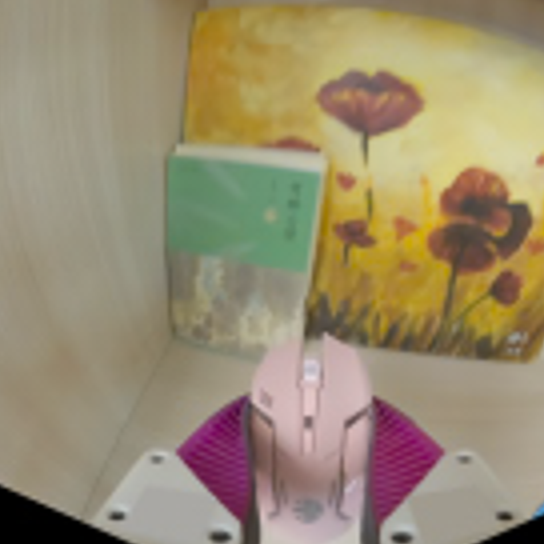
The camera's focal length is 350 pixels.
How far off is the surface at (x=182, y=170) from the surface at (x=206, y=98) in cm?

8.9 centimetres

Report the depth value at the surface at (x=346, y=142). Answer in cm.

33.8 centimetres

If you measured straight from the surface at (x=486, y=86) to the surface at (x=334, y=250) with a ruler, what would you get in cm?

25.1 centimetres

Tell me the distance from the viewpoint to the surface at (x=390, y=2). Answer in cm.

28.2 centimetres

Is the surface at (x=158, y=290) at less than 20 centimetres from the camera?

no

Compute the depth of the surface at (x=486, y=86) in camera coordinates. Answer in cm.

26.8 centimetres

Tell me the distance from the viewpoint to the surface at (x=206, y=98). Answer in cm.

35.6 centimetres

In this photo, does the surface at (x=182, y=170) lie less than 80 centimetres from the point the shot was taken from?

yes

